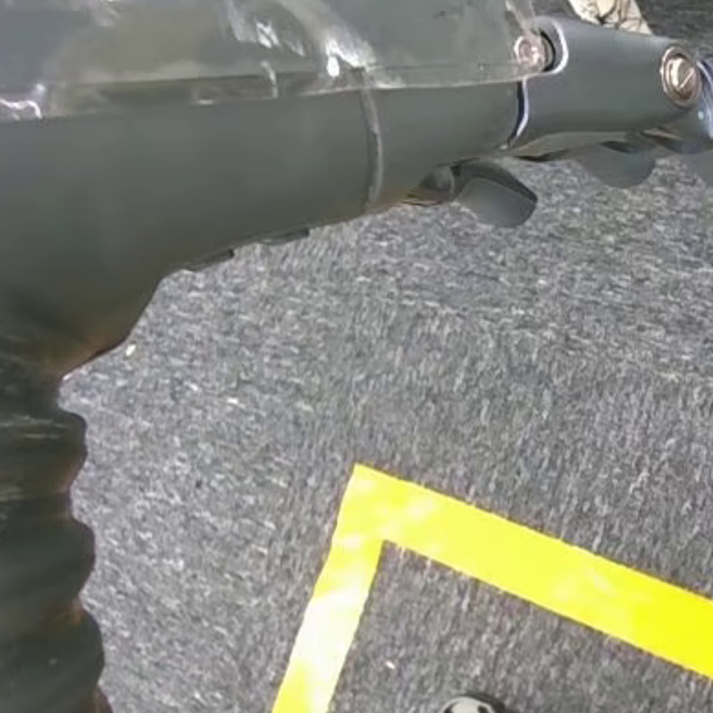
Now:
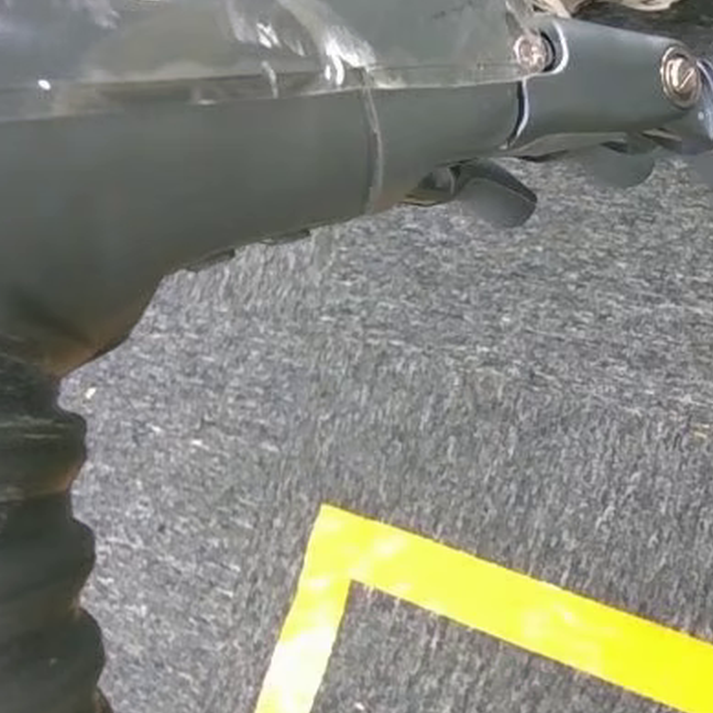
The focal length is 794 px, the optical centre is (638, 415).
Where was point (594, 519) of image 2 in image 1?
[628, 485]
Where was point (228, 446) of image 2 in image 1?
[263, 405]
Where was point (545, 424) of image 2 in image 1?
[579, 388]
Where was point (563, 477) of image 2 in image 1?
[597, 442]
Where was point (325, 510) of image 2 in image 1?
[359, 470]
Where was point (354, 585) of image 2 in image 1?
[387, 545]
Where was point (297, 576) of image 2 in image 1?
[331, 535]
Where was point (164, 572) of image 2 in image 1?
[200, 528]
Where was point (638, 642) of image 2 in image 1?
[670, 609]
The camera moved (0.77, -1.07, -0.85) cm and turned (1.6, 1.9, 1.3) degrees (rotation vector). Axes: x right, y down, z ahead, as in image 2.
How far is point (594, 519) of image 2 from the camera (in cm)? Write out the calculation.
Match in image 1: (628, 485)
Lens distortion: small
Corrected for the turn = (628, 485) rotated by (-1.6, -1.9, -1.3) degrees = (603, 508)
Disparity in y = 508 - 519 = -11 px
Pixels from centre = 508 - 415 = 93 px
Depth = (focal length · move down - pixels from centre · move ahead) / disparity = (794 · (-1.07) - 93 · (-0.85)) / (-11) = (-849.58 - (-79.05)) / (-11) = -770.53 / (-11) = 70.0 cm
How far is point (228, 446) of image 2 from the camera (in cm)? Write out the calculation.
Match in image 1: (263, 405)
Lens distortion: small
Corrected for the turn = (263, 405) rotated by (-1.6, -1.9, -1.3) degrees = (230, 436)
Disparity in y = 436 - 446 = -10 px
Pixels from centre = 436 - 415 = 21 px
Depth = (focal length · move down - pixels from centre · move ahead) / disparity = (794 · (-1.07) - 21 · (-0.85)) / (-10) = (-849.58 - (-17.85)) / (-10) = -831.73 / (-10) = 83.2 cm
